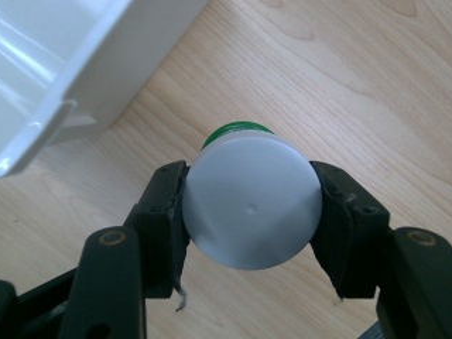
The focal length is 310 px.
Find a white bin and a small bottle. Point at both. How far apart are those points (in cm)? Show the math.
White bin: at (41, 65), depth ≈ 23.2 cm
Small bottle: at (253, 198), depth ≈ 8.6 cm
Offset in the image plane ≈ 17.0 cm
Depth offset = 23.2 - 8.6 = 14.6 cm
Straight-line distance = √(offset in the image plane² + depth offset²) = √(17.0² + 14.6²) = 22.4 cm
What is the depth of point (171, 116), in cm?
24.1
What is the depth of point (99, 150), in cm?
24.6
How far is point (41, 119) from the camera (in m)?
0.116
